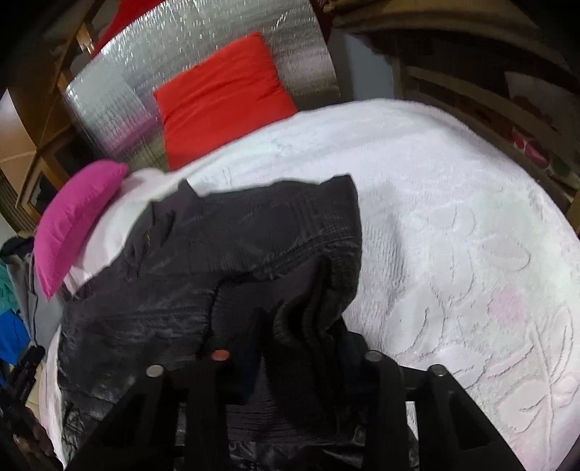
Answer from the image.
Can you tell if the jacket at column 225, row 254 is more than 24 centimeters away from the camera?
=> no
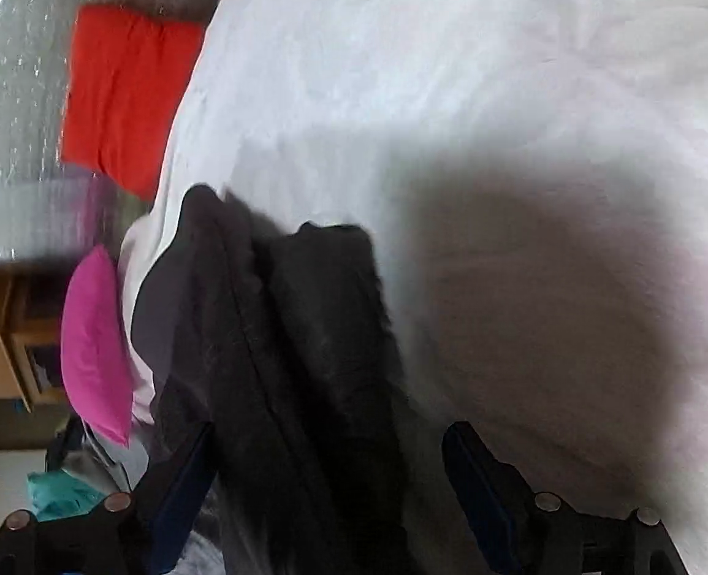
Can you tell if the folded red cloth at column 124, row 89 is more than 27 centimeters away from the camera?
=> yes
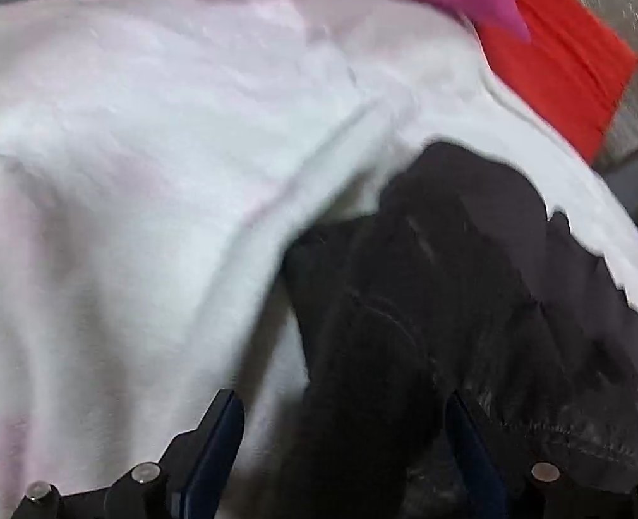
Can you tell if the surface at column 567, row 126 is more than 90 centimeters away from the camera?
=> no
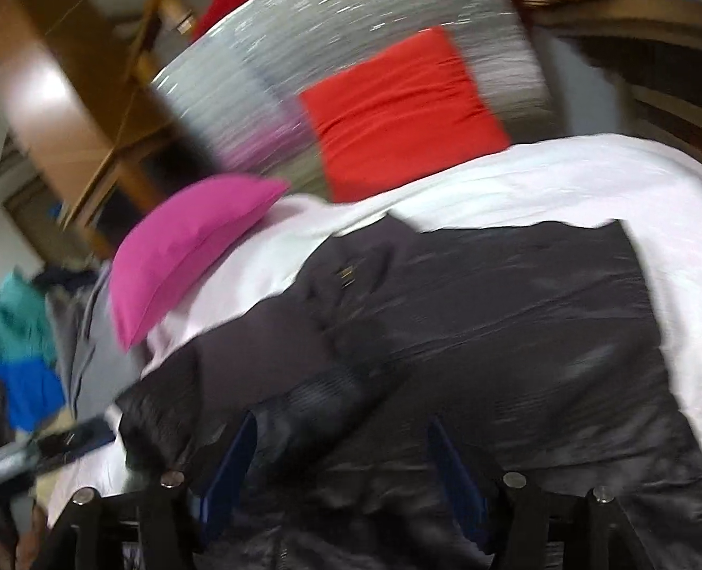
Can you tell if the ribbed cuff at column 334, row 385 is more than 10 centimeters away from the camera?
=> yes
